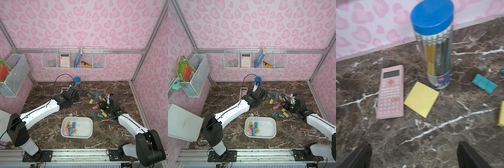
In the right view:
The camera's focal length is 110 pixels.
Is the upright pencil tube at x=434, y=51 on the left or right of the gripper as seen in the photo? Right
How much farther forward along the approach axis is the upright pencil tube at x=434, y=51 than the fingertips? 14.2 centimetres
